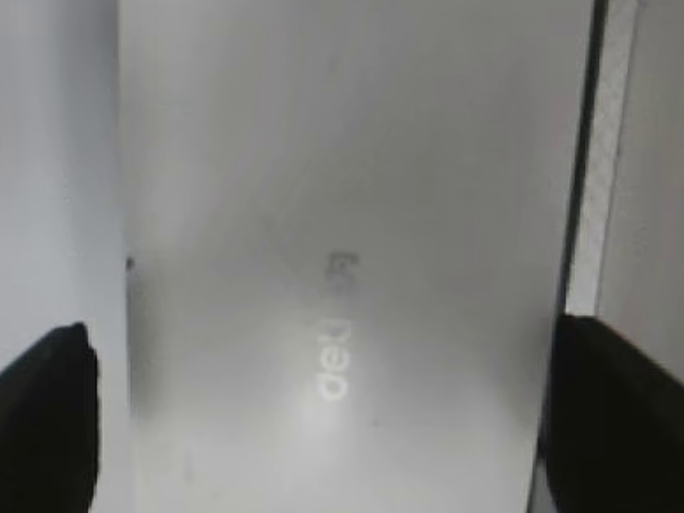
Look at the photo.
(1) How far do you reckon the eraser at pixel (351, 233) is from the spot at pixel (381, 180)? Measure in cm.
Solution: 0.9 centimeters.
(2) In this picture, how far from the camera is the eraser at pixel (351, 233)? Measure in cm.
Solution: 12.5 centimeters.
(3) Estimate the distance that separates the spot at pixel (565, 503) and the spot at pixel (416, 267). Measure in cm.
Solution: 3.7 centimeters.
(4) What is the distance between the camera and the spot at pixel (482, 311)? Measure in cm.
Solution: 13.1 centimeters.
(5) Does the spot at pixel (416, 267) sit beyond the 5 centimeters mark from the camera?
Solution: Yes.
